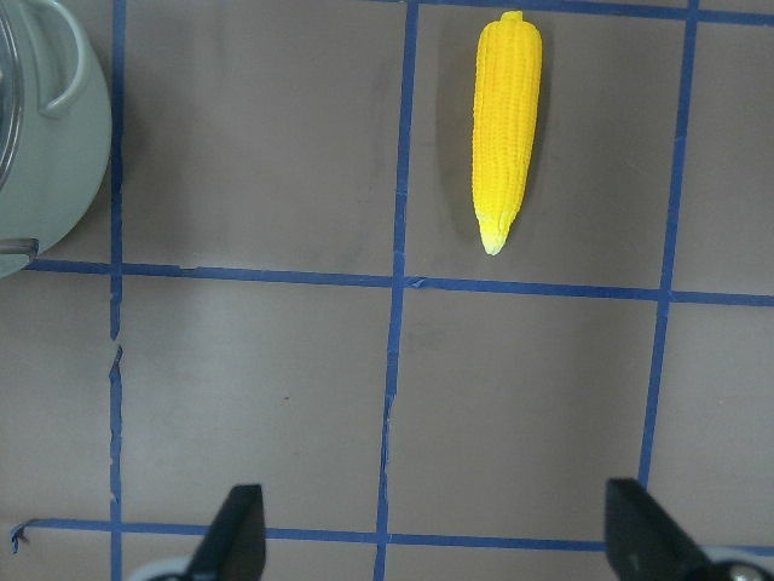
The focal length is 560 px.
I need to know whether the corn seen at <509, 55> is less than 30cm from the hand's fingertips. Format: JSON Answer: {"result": false}
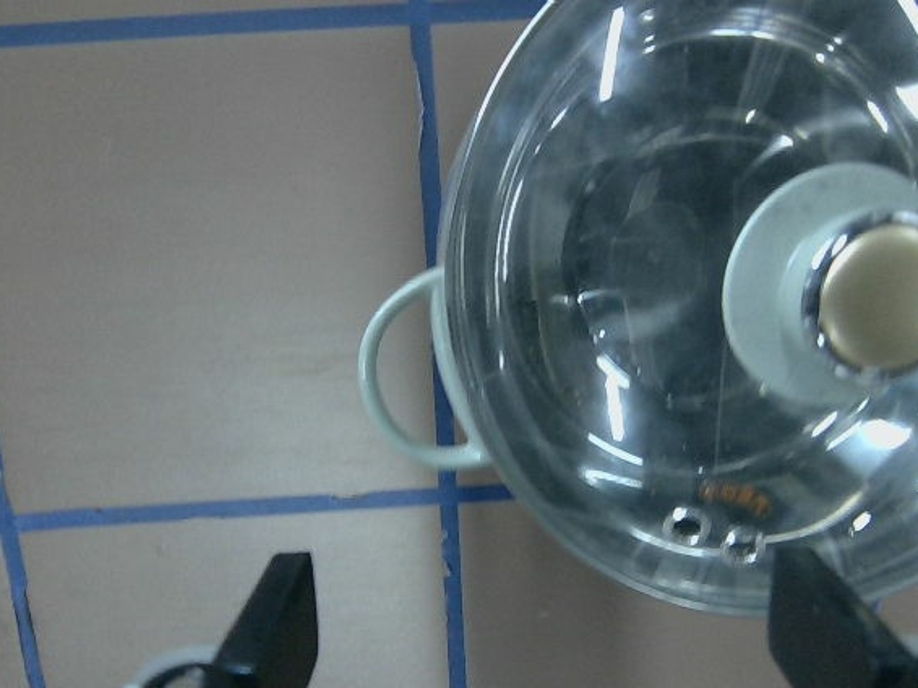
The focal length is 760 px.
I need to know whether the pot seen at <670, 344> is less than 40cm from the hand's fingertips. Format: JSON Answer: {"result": true}
